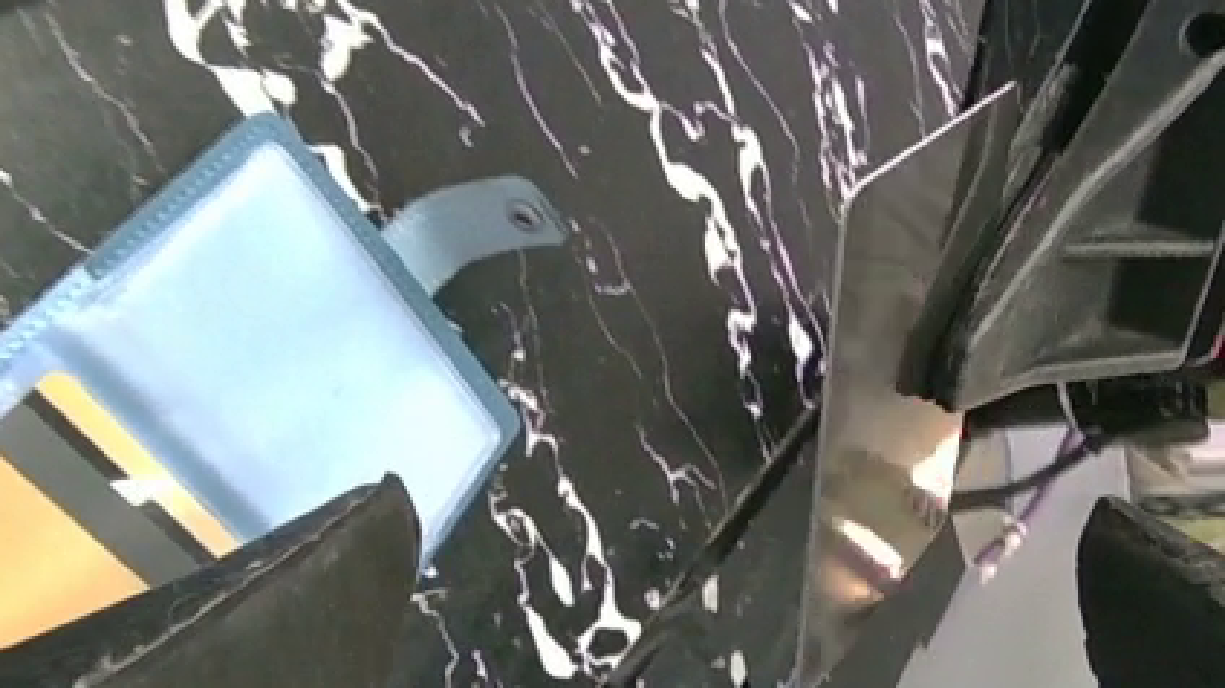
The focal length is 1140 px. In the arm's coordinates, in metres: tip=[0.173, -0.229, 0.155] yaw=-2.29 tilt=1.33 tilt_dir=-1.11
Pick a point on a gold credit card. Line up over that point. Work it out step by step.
Gold credit card: pixel (53, 518)
Where the gripper would land: (169, 547)
Offset right in the image ≈ -0.022 m
Offset up in the image ≈ 0.003 m
Image right, in the arm's axes = (cos(yaw), sin(yaw)) = (cos(-2.29), sin(-2.29)) = (-0.659, -0.752)
Image up, in the arm's axes = (-sin(yaw), cos(yaw)) = (0.752, -0.659)
Move = offset right * image right + offset up * image up = -0.022 * (-0.659, -0.752) + 0.003 * (0.752, -0.659) = (0.017, 0.015) m
New position = tip + move = (0.173, -0.229) + (0.017, 0.015) = (0.190, -0.214) m
Length of the move = sqrt(0.017^2 + 0.015^2) = 0.023 m
Already lined up (within 0.02 m)? 0.023 >= 0.02, so no
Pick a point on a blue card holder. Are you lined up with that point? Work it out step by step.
Blue card holder: pixel (244, 328)
Where the gripper would land: (169, 547)
Offset right in the image ≈ 0.010 m
Offset up in the image ≈ 0.046 m
Image right, in the arm's axes = (cos(yaw), sin(yaw)) = (cos(-2.29), sin(-2.29)) = (-0.659, -0.752)
Image up, in the arm's axes = (-sin(yaw), cos(yaw)) = (0.752, -0.659)
Move = offset right * image right + offset up * image up = 0.010 * (-0.659, -0.752) + 0.046 * (0.752, -0.659) = (0.028, -0.038) m
New position = tip + move = (0.173, -0.229) + (0.028, -0.038) = (0.201, -0.267) m
Length of the move = sqrt(0.028^2 + (-0.038)^2) = 0.047 m
Lined up (within 0.02 m)? 0.047 >= 0.02, so no
